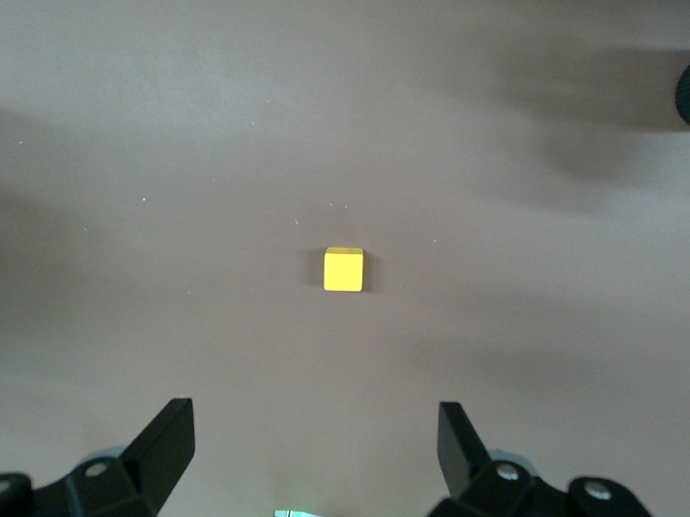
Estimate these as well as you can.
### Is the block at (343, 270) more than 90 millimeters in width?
no

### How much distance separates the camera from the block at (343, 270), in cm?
54.3 centimeters

